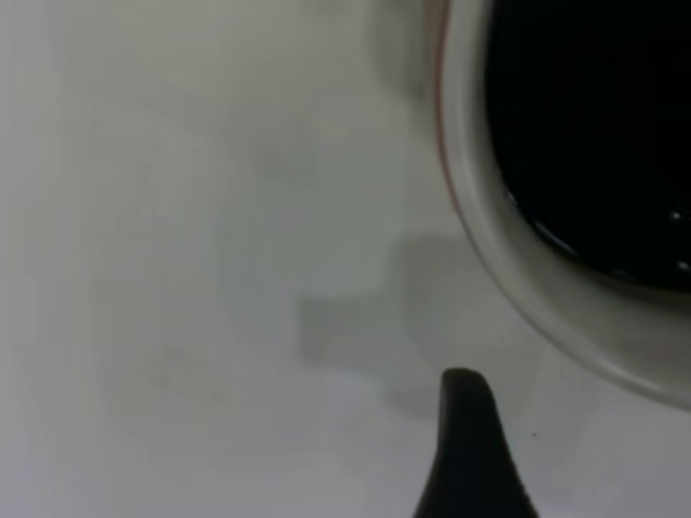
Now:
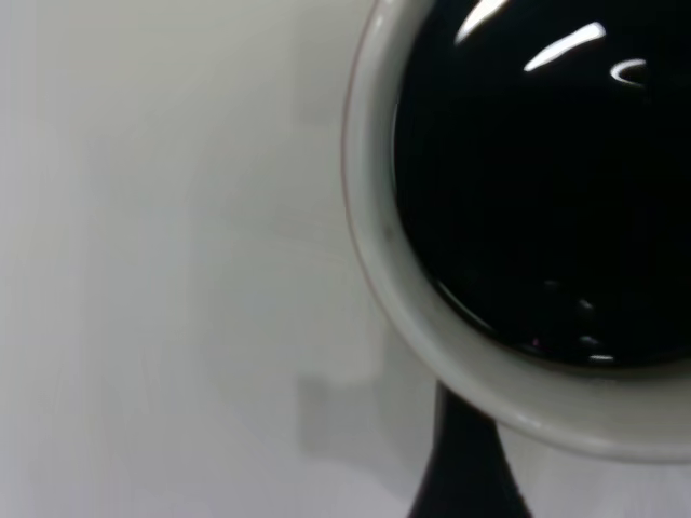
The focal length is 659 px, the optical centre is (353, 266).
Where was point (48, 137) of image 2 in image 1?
out of view
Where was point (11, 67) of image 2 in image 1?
out of view
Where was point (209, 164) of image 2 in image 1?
out of view
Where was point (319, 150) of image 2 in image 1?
out of view
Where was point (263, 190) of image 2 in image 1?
out of view
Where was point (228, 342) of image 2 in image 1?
out of view
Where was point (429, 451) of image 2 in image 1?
on the gripper
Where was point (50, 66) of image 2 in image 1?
out of view
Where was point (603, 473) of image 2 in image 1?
out of view
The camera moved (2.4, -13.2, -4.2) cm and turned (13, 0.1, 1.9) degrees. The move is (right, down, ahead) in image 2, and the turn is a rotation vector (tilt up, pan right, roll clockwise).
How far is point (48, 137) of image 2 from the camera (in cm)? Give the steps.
Same point in image 1: out of view, so can't triangulate
Estimated depth: about 21.6 cm
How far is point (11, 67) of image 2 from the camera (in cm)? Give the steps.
Same point in image 1: out of view, so can't triangulate
Estimated depth: about 21.4 cm
